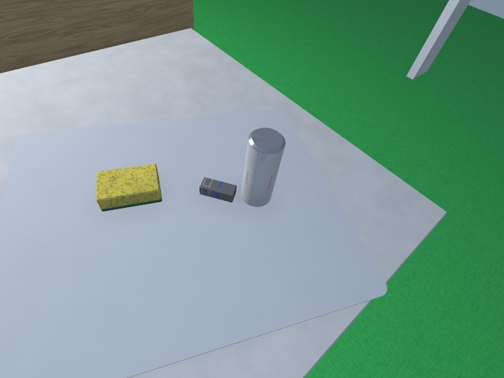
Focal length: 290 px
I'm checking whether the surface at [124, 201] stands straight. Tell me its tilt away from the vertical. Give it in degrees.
1°.
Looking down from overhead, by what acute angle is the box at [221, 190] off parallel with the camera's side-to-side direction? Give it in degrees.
14°.
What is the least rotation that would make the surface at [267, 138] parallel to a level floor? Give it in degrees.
0°.
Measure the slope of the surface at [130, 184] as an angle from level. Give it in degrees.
0°.
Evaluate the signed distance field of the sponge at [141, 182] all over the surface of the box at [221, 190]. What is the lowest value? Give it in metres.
0.062 meters.
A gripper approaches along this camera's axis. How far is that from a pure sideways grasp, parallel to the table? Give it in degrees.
51°.
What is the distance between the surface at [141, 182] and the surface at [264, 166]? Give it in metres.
0.200 meters.
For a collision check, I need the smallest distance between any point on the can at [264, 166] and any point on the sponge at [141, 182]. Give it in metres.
0.132 meters.
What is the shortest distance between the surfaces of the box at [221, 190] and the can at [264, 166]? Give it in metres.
0.009 meters.
